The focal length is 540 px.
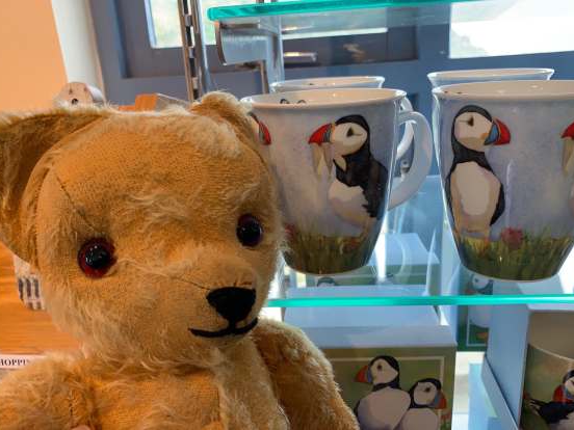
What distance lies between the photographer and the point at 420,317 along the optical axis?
18.4 inches

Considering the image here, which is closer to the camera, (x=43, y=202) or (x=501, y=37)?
(x=43, y=202)

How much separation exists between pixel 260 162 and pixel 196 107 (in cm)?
5

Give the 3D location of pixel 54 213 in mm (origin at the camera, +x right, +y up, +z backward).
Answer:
(-107, 1, -249)

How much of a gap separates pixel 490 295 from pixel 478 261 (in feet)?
0.08

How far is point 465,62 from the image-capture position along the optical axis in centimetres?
84

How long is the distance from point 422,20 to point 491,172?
0.36m

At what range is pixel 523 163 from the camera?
321 mm

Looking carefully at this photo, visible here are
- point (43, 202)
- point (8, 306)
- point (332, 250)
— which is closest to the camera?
point (43, 202)

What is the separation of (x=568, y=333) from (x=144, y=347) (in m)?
0.40

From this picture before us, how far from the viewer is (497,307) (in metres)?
0.52

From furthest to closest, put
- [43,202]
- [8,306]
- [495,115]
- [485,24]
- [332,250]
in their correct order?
[485,24], [8,306], [332,250], [495,115], [43,202]

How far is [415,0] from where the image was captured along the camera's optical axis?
39 centimetres

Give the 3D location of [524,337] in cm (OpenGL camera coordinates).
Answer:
(20, -10, -44)

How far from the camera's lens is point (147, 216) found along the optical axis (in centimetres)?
25

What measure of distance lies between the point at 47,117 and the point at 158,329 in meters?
0.12

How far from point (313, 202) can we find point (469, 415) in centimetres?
32

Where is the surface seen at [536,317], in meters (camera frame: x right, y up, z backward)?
(0.20, -0.08, -0.44)

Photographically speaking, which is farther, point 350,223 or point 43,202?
point 350,223

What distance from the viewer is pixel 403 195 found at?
42 cm

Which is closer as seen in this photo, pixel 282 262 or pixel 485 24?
pixel 282 262

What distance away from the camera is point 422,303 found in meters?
0.38

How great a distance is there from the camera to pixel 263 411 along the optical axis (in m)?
0.32
